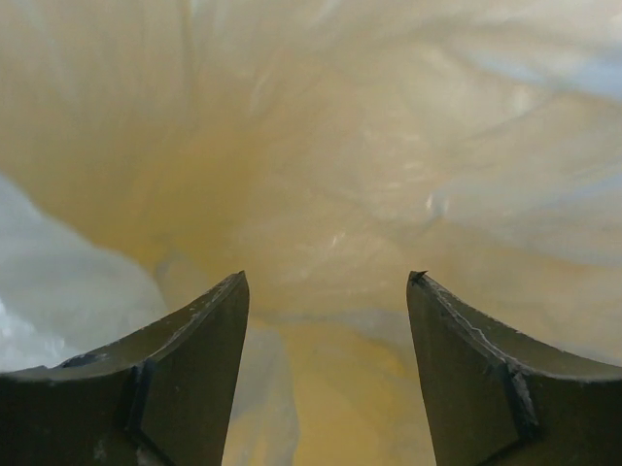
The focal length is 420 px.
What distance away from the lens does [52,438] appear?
53 mm

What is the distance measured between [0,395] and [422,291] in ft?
0.344

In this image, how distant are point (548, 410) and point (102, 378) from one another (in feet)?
0.197

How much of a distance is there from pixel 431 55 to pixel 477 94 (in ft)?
0.148

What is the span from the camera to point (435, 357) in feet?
0.360

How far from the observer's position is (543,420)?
2.15 inches

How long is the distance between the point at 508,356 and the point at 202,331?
0.065m

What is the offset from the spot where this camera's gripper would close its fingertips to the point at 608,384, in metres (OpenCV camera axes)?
(0.025, -0.002, -0.108)

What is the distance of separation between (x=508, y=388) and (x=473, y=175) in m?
0.255

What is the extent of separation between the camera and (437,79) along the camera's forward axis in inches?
12.09

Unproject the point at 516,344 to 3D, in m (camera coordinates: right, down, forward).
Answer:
(0.042, 0.023, 0.084)

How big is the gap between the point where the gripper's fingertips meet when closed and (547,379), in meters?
0.099

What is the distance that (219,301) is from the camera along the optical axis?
4.43 inches

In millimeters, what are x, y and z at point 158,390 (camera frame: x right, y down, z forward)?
(-26, 28, 74)

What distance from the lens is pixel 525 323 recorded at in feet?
0.921

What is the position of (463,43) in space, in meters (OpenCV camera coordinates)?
(0.115, -0.144, 0.312)

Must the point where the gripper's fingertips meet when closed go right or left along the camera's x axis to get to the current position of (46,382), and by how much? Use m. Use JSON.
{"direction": "left", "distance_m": 0.034}

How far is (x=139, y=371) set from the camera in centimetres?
6.9

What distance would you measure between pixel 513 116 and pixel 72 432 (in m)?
0.328

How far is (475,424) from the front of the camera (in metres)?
0.080

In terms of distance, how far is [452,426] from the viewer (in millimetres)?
96
